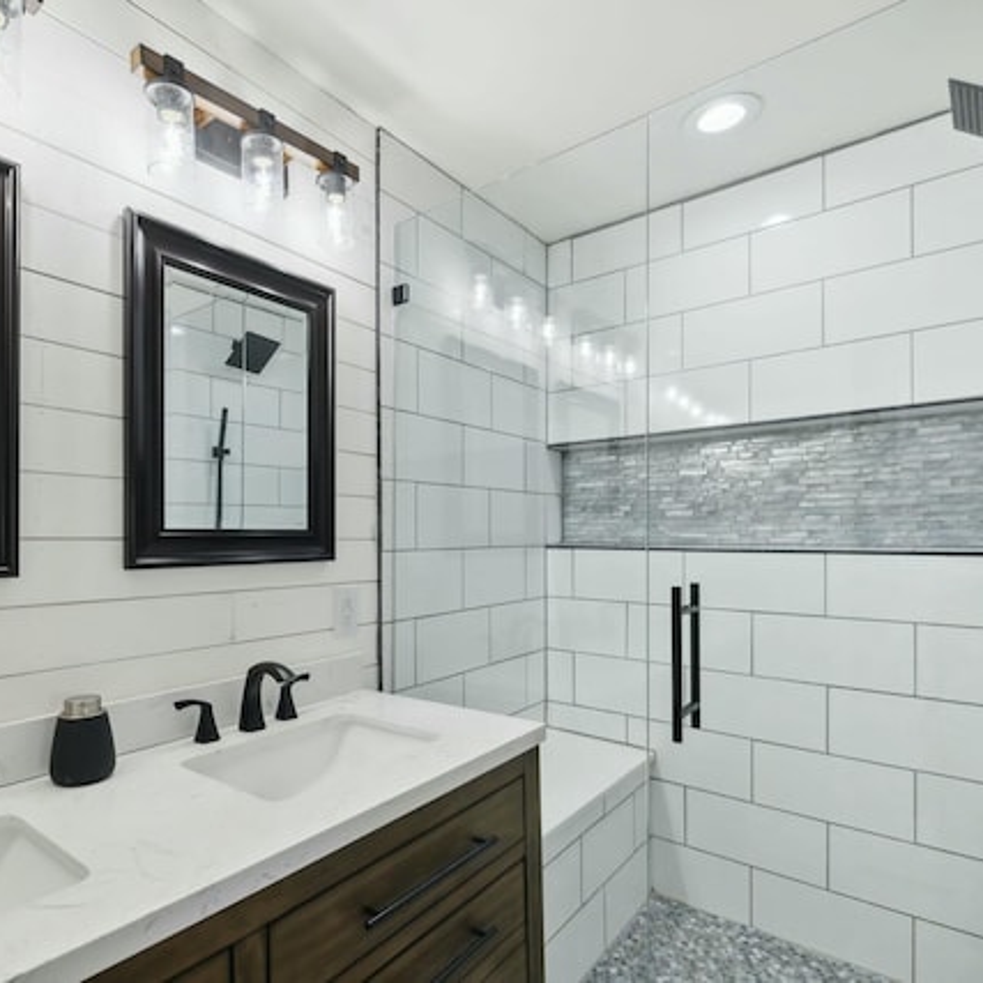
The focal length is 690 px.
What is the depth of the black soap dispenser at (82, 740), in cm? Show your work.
Edge pixels: (81, 694), (81, 787)
Actual span ≈ 15.9 cm
Span in pixels = 787 − 694 = 93 px
Distance = focal length × actual span / span in pixels = 690 × 15.9 / 93 = 118.0 cm
